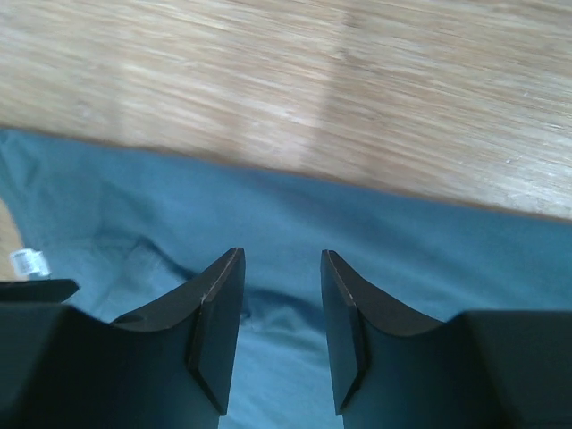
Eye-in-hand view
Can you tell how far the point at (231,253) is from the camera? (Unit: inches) 5 inches
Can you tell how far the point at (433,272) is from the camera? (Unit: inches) 7 inches
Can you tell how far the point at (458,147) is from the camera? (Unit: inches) 7 inches
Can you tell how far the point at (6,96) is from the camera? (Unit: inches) 11 inches
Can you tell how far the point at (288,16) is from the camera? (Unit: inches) 7 inches
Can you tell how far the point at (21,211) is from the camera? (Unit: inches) 12 inches
